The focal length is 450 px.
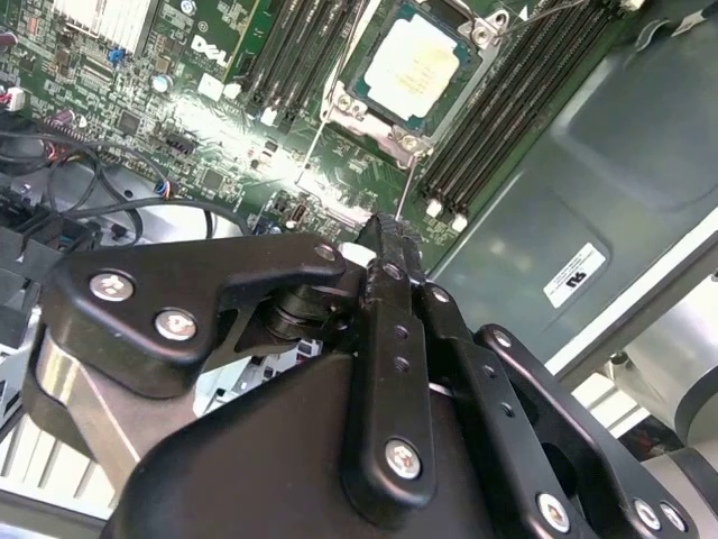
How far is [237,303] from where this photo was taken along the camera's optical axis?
0.092 meters

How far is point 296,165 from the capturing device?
28.5 cm

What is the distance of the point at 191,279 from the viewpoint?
0.081 meters

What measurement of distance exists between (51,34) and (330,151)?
6.60 inches

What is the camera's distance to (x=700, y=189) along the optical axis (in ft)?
0.526

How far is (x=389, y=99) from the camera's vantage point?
257 millimetres

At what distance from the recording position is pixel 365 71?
0.251 m

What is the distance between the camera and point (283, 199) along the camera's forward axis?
0.973 ft

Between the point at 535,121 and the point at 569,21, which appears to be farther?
the point at 535,121

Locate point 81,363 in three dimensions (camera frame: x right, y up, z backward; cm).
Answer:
(-4.2, -1.5, -6.7)

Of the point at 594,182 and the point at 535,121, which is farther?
the point at 535,121

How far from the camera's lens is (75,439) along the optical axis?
7.6 centimetres

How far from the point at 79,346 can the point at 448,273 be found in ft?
0.861

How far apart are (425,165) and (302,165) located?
79 millimetres

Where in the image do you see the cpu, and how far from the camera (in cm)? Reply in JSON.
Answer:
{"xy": [417, 62], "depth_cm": 24.6}

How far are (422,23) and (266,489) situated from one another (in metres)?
0.246

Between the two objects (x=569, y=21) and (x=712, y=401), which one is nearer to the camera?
(x=569, y=21)

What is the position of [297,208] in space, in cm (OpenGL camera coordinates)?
(-3.9, 3.9, -29.8)
